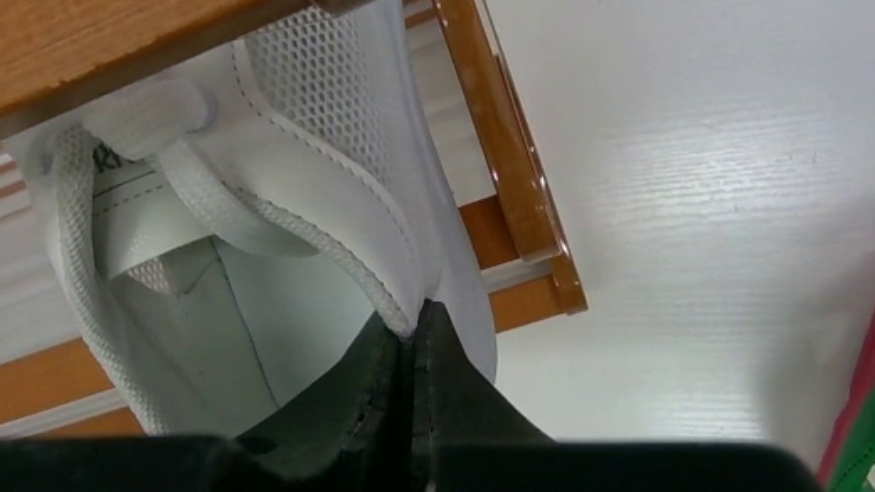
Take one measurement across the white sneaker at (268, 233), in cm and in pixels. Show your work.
True size ≈ 8.7 cm
Opposite edges: (66, 293), (445, 181)
Size in the image = √((445 - 66)² + (293 - 181)²) = 395 px
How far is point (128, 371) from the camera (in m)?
0.133
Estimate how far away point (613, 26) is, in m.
0.335
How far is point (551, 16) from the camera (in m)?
0.341
